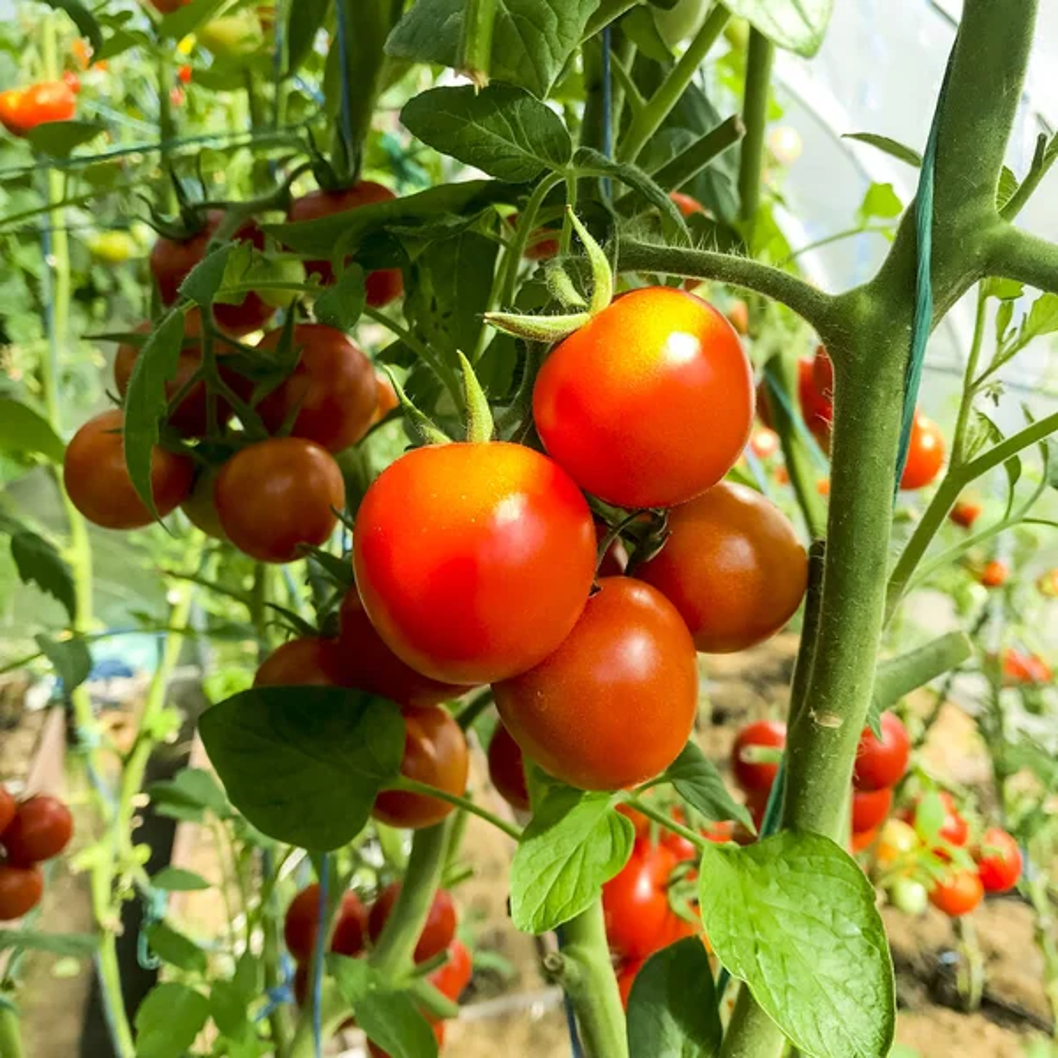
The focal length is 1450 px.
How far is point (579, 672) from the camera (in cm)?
35.0
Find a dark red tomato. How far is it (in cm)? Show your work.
Pixel: (473, 559)
Edges: (422, 670), (524, 448)
Span in pixels = sqrt((524 - 422)^2 + (670 - 448)^2) = 244 px
Actual span: about 5.6 cm
Distance = focal length * actual span / span in pixels = 1450 * 5.6 / 244 = 33.3 cm
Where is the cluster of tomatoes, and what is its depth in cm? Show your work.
Pixel: (369, 933)
Edges: (284, 923), (469, 958)
Span in pixels = sqrt((469 - 284)^2 + (958 - 923)^2) = 188 px
Actual span: about 8.7 cm
Distance = focal length * actual span / span in pixels = 1450 * 8.7 / 188 = 67.1 cm
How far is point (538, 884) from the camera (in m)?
0.363
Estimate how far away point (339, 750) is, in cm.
44.2
